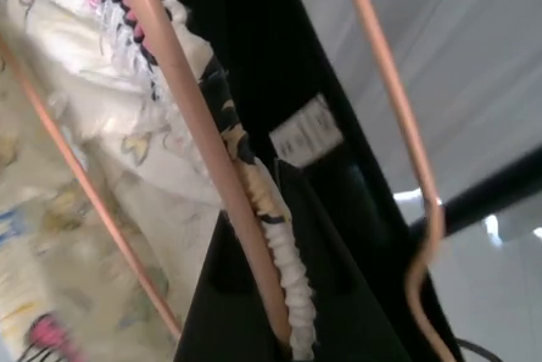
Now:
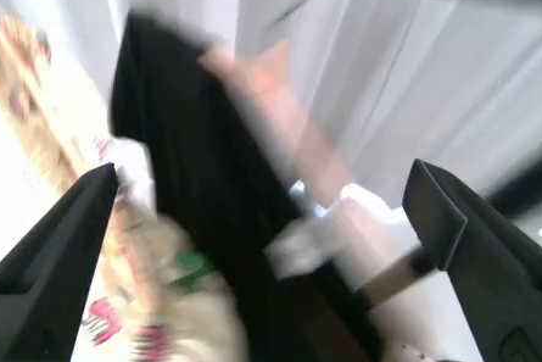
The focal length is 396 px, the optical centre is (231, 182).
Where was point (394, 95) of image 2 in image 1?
[416, 60]
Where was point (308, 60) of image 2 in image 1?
[332, 11]
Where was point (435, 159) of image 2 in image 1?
[446, 134]
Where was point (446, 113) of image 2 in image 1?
[467, 86]
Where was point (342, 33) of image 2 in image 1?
out of view
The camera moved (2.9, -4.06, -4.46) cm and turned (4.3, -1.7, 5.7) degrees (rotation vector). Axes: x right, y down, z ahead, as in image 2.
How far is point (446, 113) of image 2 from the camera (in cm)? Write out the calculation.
Same point in image 1: (467, 86)
Lens distortion: small
With the camera's turn undone = (467, 86) rotated by (-4.3, 1.7, -5.7) degrees = (470, 92)
Parallax in x = 470 - 446 = 24 px
Pixels from centre = 470 - 231 = 239 px
Depth = (focal length * move right - pixels from centre * move ahead) / parallax = (396 * 2.9 - 239 * (-4.46)) / 24 = (1148.4 - (-1065.94)) / 24 = 2214.34 / 24 = 92.3 cm
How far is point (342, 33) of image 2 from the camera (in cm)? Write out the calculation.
Same point in image 1: out of view, so can't triangulate
Estimated depth: about 79.0 cm
